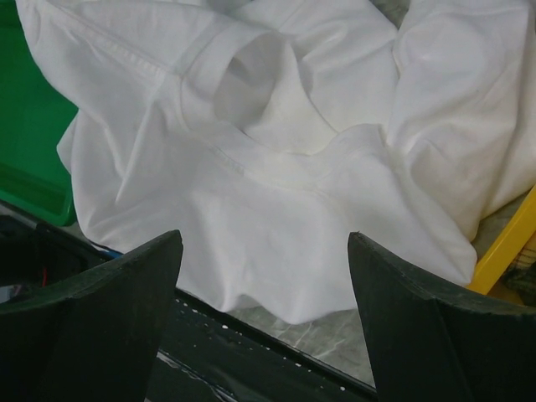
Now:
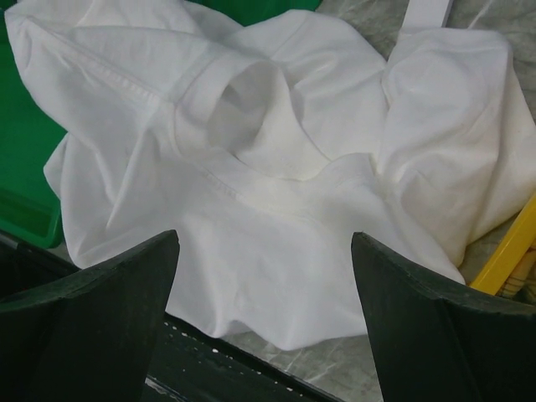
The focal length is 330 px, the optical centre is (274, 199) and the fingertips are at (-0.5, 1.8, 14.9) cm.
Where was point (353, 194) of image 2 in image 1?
[362, 166]
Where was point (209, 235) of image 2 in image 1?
[217, 211]
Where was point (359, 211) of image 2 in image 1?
[368, 183]
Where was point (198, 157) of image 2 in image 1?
[205, 132]
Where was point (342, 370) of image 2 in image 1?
[351, 346]
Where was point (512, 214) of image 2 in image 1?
[528, 188]
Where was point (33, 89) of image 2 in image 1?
[43, 65]
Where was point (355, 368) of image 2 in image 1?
[363, 345]
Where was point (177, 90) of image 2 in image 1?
[184, 63]
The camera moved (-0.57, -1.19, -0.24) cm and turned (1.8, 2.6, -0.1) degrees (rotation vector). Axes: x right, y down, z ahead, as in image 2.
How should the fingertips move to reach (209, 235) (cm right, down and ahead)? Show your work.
Match in image 1: (217, 211)
Lens distortion: small
Without the rotation = (217, 211) rotated by (-1.8, -2.6, 0.1) degrees = (201, 221)
Shift in y = 221 - 235 = -14 px
Pixels from centre = 221 - 199 = 22 px
Depth = (focal length · move down - pixels from centre · move ahead) / shift = (330 · (-1.19) - 22 · (-0.24)) / (-14) = (-392.7 - (-5.28)) / (-14) = -387.42 / (-14) = 27.7 cm
Right of the camera = (x - centre x) · depth / focal length = (209 - 274) · 27.7 / 330 = -5.5 cm
Down from the camera = (y - centre y) · depth / focal length = (235 - 199) · 27.7 / 330 = 3.0 cm
Offset = (right, down, depth) - fingertips = (-5.5, 3.0, 27.7) - (-0.5, 1.8, 14.9) = (-5.0, 1.2, 12.8) cm
Between the fingers? no
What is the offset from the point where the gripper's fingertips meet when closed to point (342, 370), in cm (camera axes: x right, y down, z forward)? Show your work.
Match in image 1: (351, 346)
Lens distortion: small
Without the rotation = (351, 346) rotated by (-1.8, -2.6, 0.1) degrees = (336, 357)
Shift in y = 357 - 370 = -13 px
Pixels from centre = 357 - 199 = 158 px
Depth = (focal length · move down - pixels from centre · move ahead) / shift = (330 · (-1.19) - 158 · (-0.24)) / (-13) = (-392.7 - (-37.92)) / (-13) = -354.78 / (-13) = 27.3 cm
Right of the camera ≈ 5.7 cm
Down from the camera ≈ 14.3 cm
Offset = (right, down, depth) - fingertips = (5.7, 14.3, 27.3) - (-0.5, 1.8, 14.9) = (6.2, 12.5, 12.4) cm
Between the fingers? no
